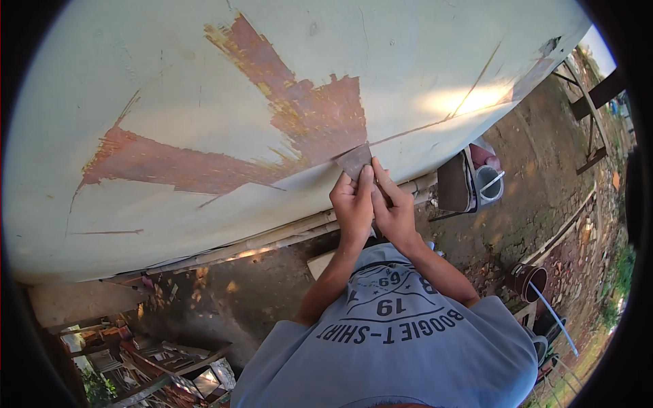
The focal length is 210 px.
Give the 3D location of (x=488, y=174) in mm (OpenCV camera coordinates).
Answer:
(925, -137, 913)

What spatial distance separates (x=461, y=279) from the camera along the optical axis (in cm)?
33.0

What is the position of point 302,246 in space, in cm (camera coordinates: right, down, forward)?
(-18.7, 39.8, 170.3)

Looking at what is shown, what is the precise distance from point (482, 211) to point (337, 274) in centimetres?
167.2

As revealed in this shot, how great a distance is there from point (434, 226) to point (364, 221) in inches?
57.31

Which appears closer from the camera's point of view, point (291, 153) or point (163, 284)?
point (291, 153)

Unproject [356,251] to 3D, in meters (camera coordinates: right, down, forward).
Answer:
(0.053, 0.090, 0.346)

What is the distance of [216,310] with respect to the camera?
194.4cm

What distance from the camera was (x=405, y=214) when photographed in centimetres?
32.6

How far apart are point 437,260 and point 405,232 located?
95 mm

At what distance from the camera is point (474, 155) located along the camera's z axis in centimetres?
100.4

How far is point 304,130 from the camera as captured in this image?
0.218 metres

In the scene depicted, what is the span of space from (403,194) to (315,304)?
0.897ft

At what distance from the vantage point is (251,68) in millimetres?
107

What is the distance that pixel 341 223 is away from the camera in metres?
0.338

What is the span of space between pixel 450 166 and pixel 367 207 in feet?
2.513

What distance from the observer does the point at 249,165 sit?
257 mm

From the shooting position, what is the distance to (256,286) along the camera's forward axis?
1.810 metres

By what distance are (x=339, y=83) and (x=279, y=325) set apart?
40.7 centimetres
